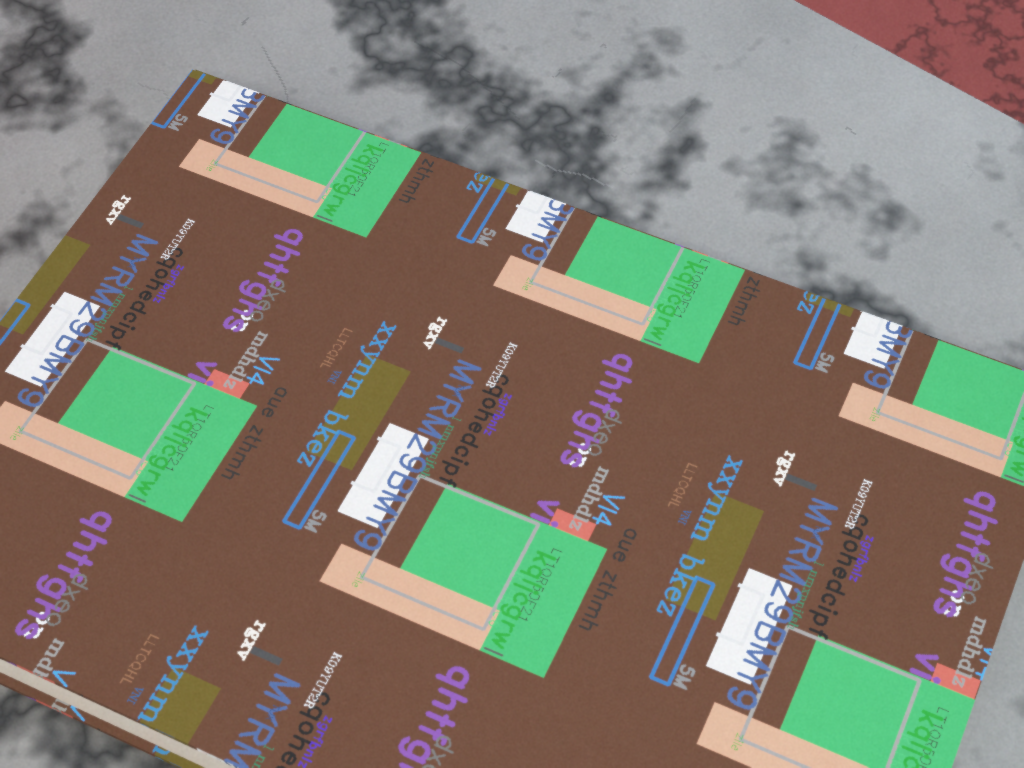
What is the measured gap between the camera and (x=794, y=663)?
26.9cm

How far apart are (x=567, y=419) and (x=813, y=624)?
0.05 metres

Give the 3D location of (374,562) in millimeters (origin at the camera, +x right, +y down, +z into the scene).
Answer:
(-21, 28, 278)

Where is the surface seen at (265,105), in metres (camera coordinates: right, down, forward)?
(-0.046, -0.052, 0.330)

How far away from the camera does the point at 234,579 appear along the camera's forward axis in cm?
27.6

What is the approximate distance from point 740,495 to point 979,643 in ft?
0.14

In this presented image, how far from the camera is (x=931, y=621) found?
273 mm

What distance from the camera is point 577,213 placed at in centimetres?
31.6

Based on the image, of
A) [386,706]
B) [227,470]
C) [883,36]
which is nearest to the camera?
[386,706]

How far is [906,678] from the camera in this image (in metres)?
0.27

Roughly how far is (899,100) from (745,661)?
0.13 metres

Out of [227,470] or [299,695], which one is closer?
[299,695]

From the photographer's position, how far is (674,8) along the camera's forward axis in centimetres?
36.4

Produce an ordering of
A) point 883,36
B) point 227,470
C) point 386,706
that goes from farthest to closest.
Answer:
point 883,36, point 227,470, point 386,706

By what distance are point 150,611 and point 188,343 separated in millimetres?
50

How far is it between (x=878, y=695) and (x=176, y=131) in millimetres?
161

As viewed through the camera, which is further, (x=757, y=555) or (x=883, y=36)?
(x=883, y=36)

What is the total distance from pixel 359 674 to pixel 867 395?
0.315 ft

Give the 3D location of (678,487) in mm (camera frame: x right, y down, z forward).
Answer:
(27, 17, 285)

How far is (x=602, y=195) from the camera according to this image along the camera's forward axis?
337 mm

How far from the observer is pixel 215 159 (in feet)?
1.06

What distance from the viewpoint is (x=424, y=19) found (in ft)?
1.19

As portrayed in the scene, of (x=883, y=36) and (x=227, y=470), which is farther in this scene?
(x=883, y=36)
